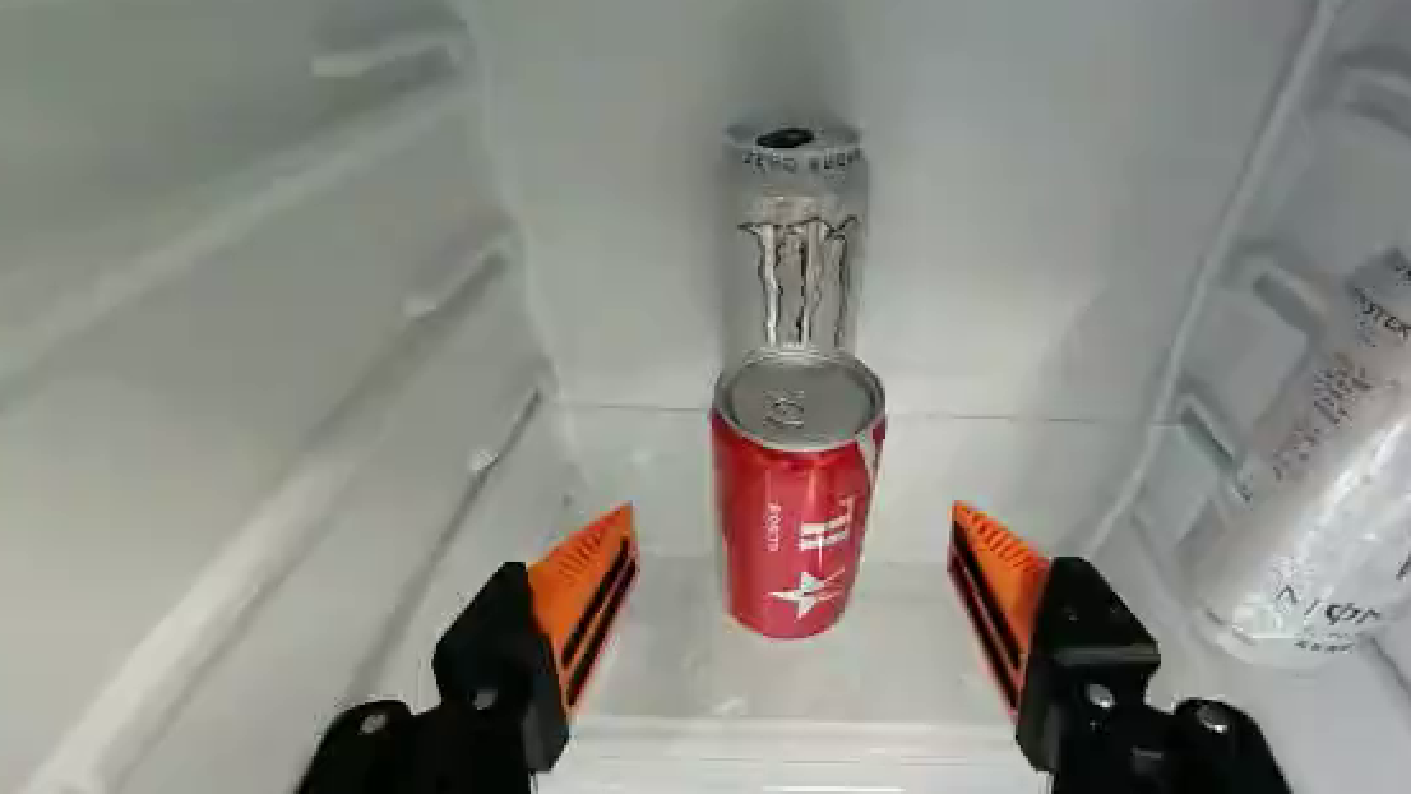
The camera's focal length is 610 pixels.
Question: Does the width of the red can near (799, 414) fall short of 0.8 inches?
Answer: No

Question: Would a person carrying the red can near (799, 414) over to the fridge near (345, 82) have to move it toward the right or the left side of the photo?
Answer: left

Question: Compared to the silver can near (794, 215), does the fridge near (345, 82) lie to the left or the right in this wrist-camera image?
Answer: left

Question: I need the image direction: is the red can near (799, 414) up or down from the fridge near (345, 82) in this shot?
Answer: down

